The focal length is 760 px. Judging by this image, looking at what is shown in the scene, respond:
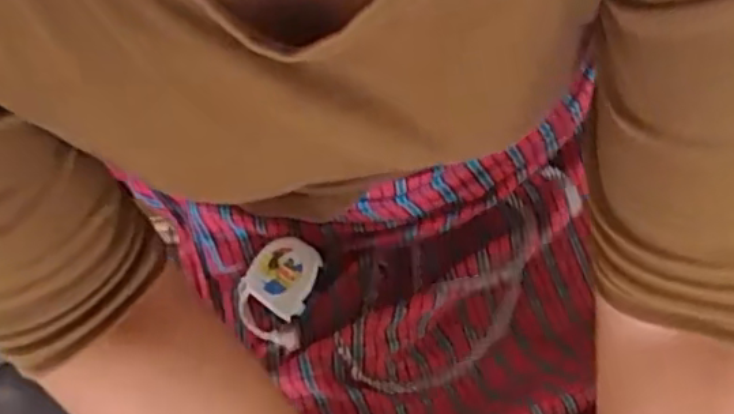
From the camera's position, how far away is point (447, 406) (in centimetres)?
54.0

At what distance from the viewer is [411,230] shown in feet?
1.732

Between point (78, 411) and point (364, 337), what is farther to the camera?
point (364, 337)

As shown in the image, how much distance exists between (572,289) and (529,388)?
0.081 metres

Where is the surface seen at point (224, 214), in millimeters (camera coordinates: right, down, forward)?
(-100, 5, 547)

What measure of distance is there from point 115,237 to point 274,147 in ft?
0.337

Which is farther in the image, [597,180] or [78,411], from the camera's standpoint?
[78,411]

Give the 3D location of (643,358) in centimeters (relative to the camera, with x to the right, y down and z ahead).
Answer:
(11.9, 6.6, 32.3)

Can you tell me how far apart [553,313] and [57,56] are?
0.426 m

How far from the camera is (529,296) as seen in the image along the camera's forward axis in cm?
58.3

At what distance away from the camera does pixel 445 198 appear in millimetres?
517

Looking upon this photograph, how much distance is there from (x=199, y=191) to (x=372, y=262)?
218mm

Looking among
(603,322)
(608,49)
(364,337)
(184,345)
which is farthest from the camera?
(364,337)

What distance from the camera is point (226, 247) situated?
1.840 feet

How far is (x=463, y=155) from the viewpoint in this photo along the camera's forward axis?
0.318m

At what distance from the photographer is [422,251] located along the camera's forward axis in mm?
551

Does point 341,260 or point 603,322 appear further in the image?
point 341,260

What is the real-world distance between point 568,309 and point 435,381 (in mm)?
118

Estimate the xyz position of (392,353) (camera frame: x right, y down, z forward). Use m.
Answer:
(0.018, 0.100, 0.527)

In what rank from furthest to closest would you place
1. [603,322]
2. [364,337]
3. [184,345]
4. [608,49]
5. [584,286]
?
[584,286] → [364,337] → [184,345] → [603,322] → [608,49]

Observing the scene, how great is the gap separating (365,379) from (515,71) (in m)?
0.292

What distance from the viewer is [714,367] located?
0.980 feet

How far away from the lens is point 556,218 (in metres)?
0.537
